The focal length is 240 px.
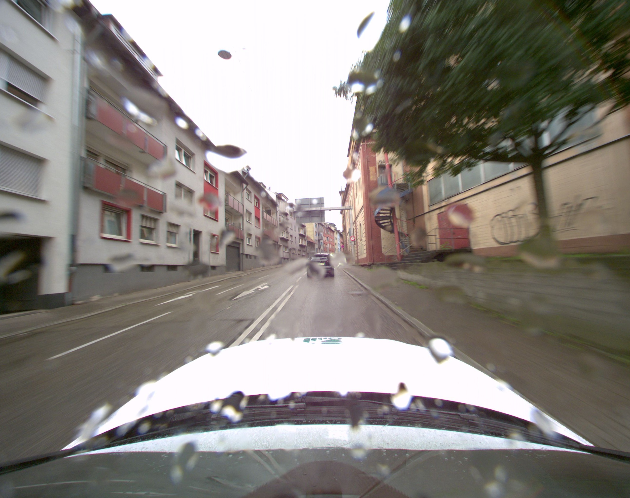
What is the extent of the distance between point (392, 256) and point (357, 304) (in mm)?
13337

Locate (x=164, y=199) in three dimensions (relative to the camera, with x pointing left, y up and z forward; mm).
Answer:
(8639, 2670, 13179)

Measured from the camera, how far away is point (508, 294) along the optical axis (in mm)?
4645

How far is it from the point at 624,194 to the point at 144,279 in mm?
19185

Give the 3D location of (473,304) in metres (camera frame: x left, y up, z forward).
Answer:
(-3.74, -1.35, 5.72)

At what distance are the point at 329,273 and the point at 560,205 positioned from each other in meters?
10.9

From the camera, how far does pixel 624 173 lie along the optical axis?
735cm

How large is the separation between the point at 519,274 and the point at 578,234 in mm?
7053

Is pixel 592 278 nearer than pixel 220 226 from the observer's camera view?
Yes

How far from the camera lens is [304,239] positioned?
64.7 meters

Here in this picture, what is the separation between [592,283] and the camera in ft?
10.3

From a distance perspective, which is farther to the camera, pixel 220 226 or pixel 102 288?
pixel 220 226

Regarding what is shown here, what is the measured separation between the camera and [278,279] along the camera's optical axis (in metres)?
15.3

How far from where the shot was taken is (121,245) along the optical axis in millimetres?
10609

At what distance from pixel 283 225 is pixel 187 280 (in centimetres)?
3148

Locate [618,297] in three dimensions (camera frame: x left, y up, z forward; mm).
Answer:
(-3652, -605, 2881)

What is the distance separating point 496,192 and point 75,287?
18259 millimetres

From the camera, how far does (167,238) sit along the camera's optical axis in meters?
14.0

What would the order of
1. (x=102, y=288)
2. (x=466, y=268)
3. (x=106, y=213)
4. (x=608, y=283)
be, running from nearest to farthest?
(x=608, y=283) < (x=466, y=268) < (x=102, y=288) < (x=106, y=213)

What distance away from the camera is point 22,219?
23.2 ft

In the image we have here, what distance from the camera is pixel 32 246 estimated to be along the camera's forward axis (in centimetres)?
799

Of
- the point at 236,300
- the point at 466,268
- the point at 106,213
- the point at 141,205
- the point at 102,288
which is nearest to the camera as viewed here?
the point at 466,268

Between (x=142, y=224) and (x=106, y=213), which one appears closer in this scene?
(x=106, y=213)
